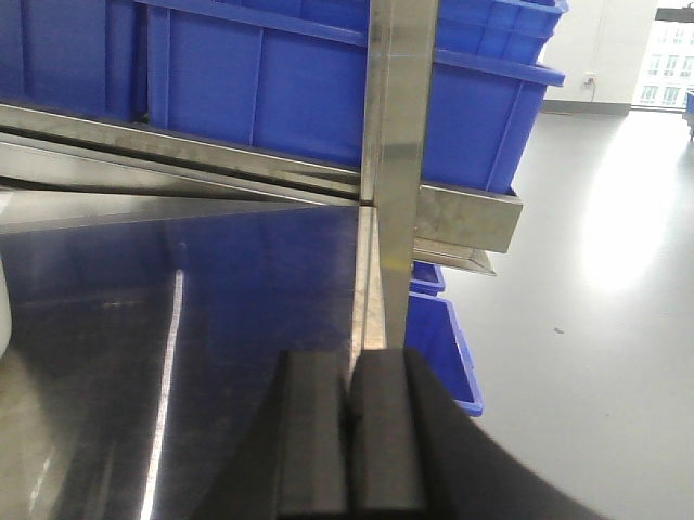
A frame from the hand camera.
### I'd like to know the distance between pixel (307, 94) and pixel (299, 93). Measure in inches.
Just about 0.3 inches.

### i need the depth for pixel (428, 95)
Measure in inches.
Somewhere near 21.3 inches.

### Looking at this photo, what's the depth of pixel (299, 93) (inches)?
Roughly 23.5 inches.

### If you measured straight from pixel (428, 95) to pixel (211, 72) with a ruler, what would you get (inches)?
It comes to 9.5 inches.

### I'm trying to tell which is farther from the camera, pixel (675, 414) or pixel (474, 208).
Pixel (675, 414), it's more distant.

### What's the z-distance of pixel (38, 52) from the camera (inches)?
Estimated at 25.4 inches.

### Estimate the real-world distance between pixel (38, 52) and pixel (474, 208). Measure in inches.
They're about 21.5 inches apart.

